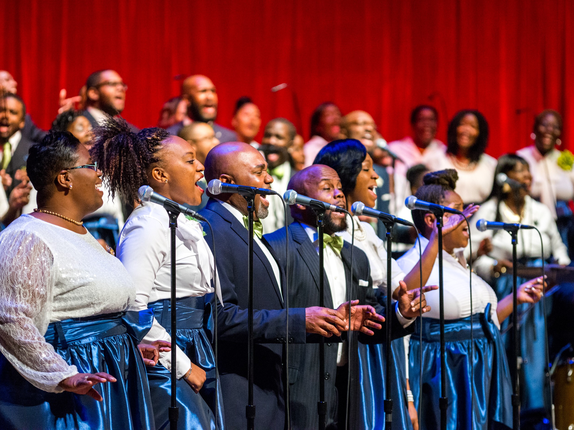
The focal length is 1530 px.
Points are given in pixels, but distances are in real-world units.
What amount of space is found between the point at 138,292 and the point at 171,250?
22 centimetres

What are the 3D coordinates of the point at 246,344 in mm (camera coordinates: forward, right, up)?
(6010, -158, -510)

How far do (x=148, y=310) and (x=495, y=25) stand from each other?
1223 centimetres

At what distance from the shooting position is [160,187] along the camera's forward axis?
234 inches

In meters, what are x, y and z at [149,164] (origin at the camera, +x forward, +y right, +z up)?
(5.97, -0.54, 0.20)

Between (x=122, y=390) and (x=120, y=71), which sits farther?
(x=120, y=71)

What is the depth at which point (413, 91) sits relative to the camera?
16.7 metres

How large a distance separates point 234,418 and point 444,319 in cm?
210

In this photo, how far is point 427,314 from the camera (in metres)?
7.84

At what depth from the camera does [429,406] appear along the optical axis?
774 centimetres

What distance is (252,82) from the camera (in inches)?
612

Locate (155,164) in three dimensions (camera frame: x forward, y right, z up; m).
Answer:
(5.97, -0.51, 0.20)

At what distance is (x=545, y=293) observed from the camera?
9.96 meters

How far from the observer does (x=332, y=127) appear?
13012 mm

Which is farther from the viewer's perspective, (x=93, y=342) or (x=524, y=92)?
(x=524, y=92)

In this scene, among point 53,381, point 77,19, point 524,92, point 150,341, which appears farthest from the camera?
point 524,92

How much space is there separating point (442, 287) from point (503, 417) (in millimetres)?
1316

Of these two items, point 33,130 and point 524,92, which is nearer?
point 33,130

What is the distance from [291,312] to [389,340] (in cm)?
47

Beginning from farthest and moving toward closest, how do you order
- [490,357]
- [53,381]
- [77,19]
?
[77,19] → [490,357] → [53,381]

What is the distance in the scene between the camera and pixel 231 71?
50.5 ft

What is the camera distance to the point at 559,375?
422 inches

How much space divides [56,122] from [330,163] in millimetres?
2973
